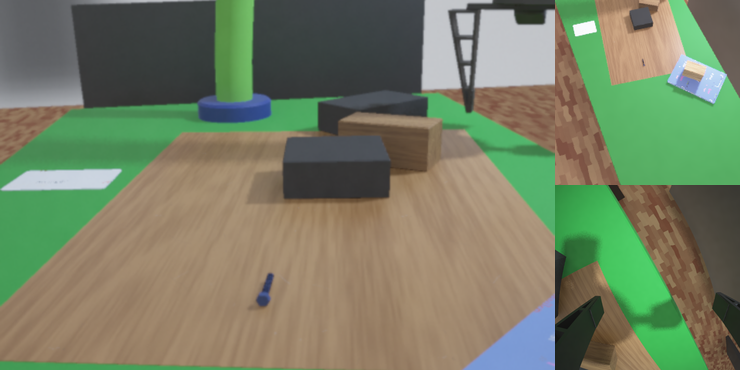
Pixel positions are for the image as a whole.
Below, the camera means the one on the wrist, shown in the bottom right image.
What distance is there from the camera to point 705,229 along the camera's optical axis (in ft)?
1.713

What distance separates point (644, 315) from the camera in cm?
12.9

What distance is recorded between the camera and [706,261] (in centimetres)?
74.9

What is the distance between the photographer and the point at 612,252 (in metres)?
0.106

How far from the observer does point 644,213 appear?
698 mm

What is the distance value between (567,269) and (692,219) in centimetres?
70.1

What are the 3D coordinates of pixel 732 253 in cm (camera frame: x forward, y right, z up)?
(38.9, 35.8, 10.4)

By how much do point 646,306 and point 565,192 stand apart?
166 millimetres

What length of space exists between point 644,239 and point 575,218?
69.6 centimetres

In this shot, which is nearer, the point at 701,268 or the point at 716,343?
the point at 701,268

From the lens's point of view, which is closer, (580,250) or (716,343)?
(580,250)

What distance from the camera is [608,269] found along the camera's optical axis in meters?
0.112

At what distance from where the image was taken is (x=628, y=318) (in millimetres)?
132

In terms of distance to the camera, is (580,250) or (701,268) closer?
(580,250)

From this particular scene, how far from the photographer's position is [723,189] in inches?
8.95

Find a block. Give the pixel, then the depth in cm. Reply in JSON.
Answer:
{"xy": [599, 357], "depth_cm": 12.5}

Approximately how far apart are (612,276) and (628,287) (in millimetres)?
20

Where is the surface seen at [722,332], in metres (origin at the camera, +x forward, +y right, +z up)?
(1.054, 0.877, -0.650)
